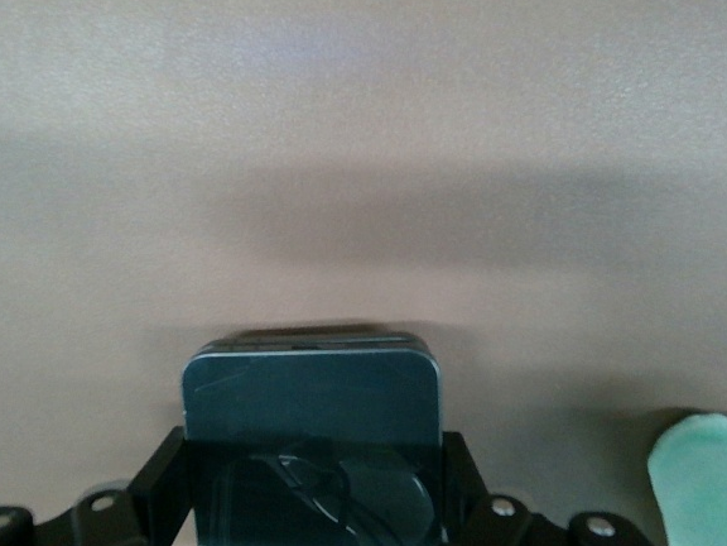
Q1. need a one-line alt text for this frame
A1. A dark, glossy, rounded-corner object between black gripper parts over a plain pale surface, with a mint green item at the right edge.

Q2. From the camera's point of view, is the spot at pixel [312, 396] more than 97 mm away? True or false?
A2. true

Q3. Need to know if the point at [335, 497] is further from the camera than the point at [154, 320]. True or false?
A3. false

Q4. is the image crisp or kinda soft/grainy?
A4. soft and grainy

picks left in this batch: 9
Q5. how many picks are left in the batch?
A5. 9 picks

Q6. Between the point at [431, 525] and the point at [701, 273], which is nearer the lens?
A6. the point at [431, 525]

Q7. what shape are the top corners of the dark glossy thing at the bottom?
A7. rounded

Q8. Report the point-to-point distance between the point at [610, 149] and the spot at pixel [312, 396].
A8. 116 mm

